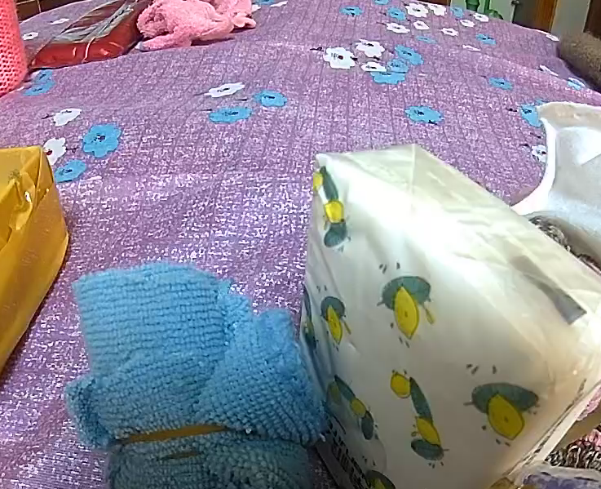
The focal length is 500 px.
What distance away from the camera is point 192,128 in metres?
0.244

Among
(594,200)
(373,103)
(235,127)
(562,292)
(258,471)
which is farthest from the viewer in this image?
(373,103)

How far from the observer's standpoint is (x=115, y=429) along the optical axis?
3.26 inches

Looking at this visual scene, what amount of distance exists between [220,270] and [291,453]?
3.28 inches

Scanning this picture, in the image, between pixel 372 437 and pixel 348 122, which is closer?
pixel 372 437

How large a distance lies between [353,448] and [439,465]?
0.082 feet

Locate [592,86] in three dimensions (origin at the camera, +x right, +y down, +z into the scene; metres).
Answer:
(0.274, -0.170, 0.411)

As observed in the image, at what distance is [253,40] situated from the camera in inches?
14.74

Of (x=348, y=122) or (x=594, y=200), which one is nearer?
(x=594, y=200)

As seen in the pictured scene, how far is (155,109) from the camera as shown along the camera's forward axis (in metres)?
0.265

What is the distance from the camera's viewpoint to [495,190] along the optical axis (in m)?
0.221

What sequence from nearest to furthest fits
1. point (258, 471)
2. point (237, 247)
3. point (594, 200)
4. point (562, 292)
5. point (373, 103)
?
point (562, 292) < point (258, 471) < point (594, 200) < point (237, 247) < point (373, 103)

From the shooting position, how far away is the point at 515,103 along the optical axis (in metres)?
0.316

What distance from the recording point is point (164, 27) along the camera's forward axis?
1.202ft

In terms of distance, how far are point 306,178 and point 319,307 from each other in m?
0.124

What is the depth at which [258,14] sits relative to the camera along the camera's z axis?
441mm

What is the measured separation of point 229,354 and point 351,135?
0.179 m

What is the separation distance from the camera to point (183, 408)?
0.271 feet

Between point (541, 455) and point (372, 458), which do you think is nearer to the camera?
point (541, 455)

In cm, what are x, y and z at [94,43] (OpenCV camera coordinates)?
(-15.5, -16.9, 35.5)

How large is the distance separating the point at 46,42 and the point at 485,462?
460 mm

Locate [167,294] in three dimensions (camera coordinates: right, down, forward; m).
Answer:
(-0.025, 0.009, 0.092)
